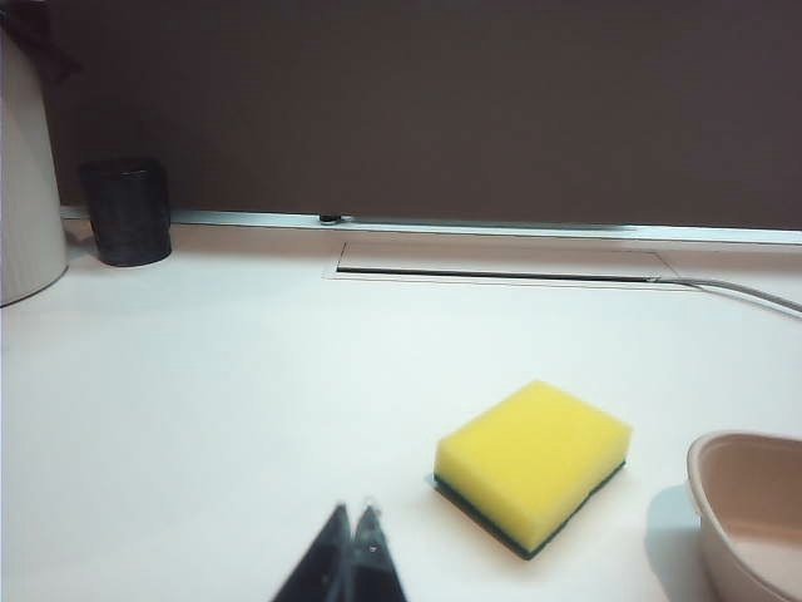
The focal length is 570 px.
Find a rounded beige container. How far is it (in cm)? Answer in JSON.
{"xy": [34, 250], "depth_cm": 52.7}
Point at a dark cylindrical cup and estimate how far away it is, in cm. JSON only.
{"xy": [127, 188], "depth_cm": 57.9}
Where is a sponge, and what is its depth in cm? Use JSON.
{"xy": [521, 467], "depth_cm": 30.4}
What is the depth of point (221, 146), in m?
0.688
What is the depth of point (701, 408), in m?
0.412
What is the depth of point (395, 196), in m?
0.712
